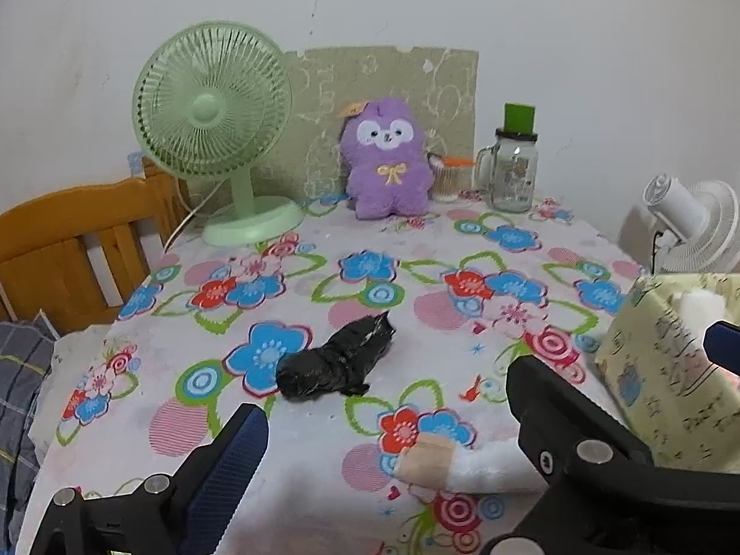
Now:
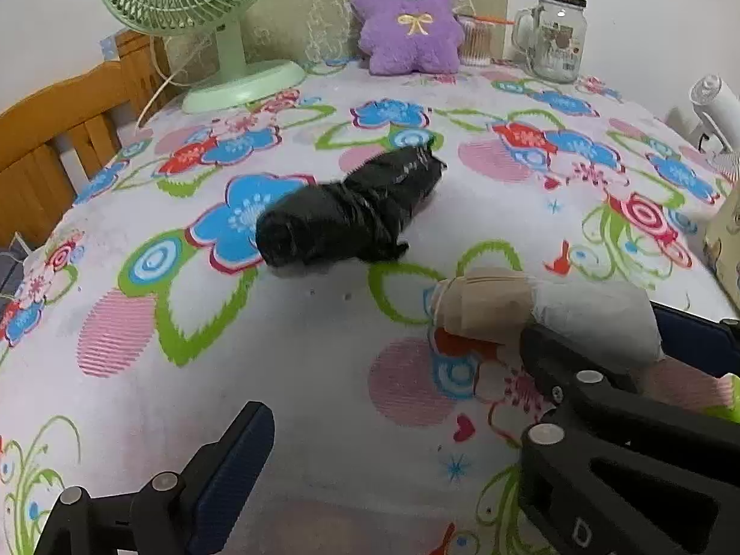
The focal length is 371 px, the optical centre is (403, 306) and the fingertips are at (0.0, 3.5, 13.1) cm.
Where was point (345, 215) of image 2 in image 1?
[329, 370]
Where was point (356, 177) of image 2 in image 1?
[337, 339]
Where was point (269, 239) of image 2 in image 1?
[285, 383]
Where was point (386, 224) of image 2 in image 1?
[356, 372]
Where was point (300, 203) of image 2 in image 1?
[302, 363]
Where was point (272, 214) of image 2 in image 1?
[286, 368]
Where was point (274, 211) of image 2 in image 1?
[287, 367]
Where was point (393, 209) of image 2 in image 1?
[360, 363]
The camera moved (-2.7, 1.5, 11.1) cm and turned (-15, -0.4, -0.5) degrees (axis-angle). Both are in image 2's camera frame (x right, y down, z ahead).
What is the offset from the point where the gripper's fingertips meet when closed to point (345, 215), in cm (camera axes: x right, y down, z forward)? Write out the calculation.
Match in image 1: (329, 370)
Lens distortion: too large to triangulate
Estimated depth ≈ 14.9 cm
Right of the camera = (x - centre x) × depth / focal length = (345 - 403) × 14.9 / 371 = -2.3 cm
Down from the camera = (y - centre y) × depth / focal length = (215 - 306) × 14.9 / 371 = -3.7 cm
From the fingertips = (right, down, depth) - fingertips = (-2.3, -3.7, 14.9) - (0.0, 3.5, 13.1) = (-2.3, -7.2, 1.8) cm
If I closed now, would that point be between the fingertips? no
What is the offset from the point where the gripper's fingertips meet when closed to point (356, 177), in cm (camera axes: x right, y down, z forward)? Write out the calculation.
Match in image 1: (337, 339)
Lens distortion: too large to triangulate
Estimated depth ≈ 18.1 cm
Right of the camera ≈ -2.4 cm
Down from the camera ≈ -6.6 cm
From the fingertips = (right, down, depth) - fingertips = (-2.4, -6.6, 18.1) - (0.0, 3.5, 13.1) = (-2.4, -10.1, 5.0) cm
If I closed now, would that point be between the fingertips? no
